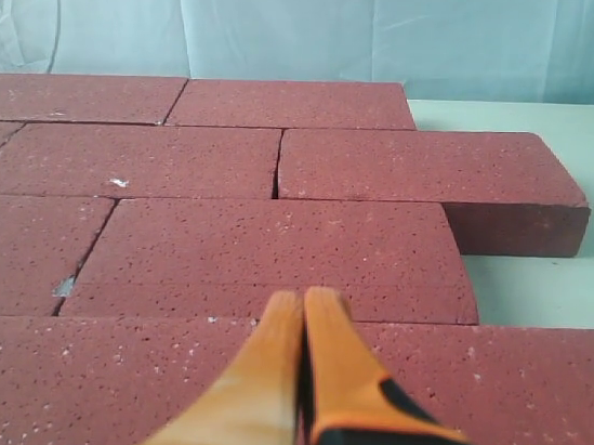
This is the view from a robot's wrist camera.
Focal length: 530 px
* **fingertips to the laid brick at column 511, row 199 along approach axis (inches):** 10.6
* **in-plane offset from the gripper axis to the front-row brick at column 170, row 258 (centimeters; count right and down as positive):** [-8.5, 8.9]
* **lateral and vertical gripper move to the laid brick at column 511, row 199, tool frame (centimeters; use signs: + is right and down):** [15.5, 7.6]
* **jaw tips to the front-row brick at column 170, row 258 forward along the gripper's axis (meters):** 0.202
